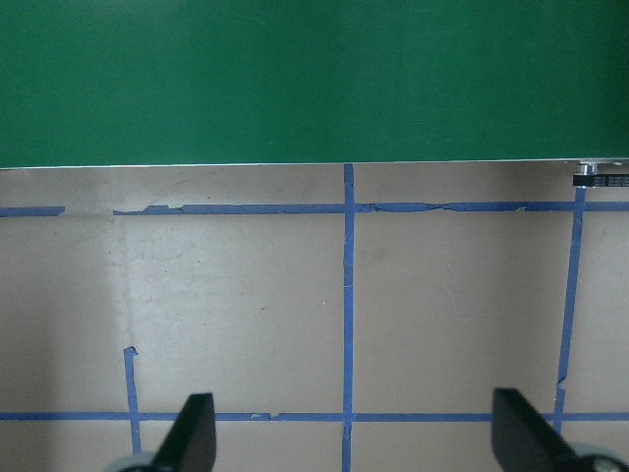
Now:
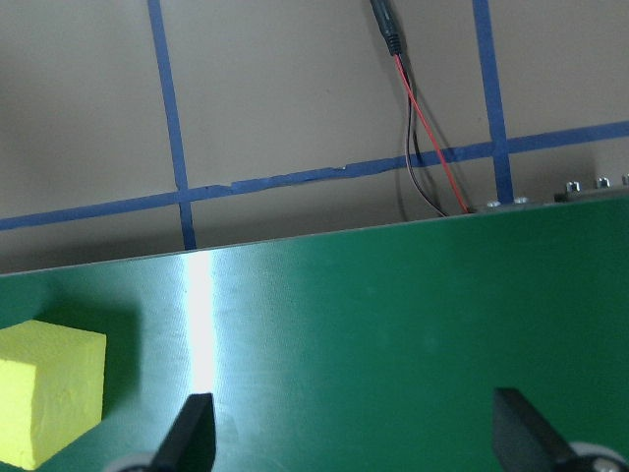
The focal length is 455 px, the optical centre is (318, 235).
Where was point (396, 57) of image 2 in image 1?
out of view
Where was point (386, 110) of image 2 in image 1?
out of view
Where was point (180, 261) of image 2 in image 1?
out of view
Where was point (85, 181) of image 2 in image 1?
out of view
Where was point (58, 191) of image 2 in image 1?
out of view
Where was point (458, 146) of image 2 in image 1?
out of view
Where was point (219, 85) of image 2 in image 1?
out of view
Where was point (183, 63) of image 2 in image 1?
out of view
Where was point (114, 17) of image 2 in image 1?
out of view
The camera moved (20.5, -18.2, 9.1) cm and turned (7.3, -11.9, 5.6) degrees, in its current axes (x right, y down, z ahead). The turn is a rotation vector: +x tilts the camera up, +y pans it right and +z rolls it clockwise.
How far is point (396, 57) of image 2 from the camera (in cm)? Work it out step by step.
Same point in image 1: out of view, so can't triangulate
Depth by eye: about 31.3 cm
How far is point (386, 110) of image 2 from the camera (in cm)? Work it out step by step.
Same point in image 1: out of view, so can't triangulate
Depth by eye: about 32.2 cm
